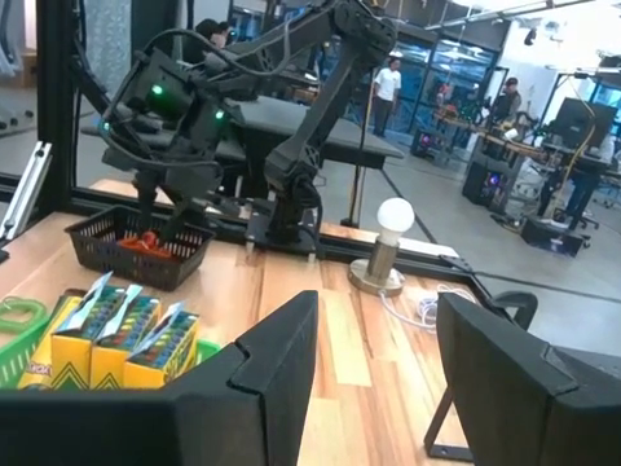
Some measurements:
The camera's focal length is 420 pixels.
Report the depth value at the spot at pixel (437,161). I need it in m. around 5.034m
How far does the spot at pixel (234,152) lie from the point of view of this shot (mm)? around 1059mm
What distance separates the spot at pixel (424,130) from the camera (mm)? around 4936mm
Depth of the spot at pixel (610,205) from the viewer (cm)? around 461.0cm
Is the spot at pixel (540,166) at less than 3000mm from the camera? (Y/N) N
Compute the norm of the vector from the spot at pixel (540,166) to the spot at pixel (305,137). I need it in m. around 4.273m
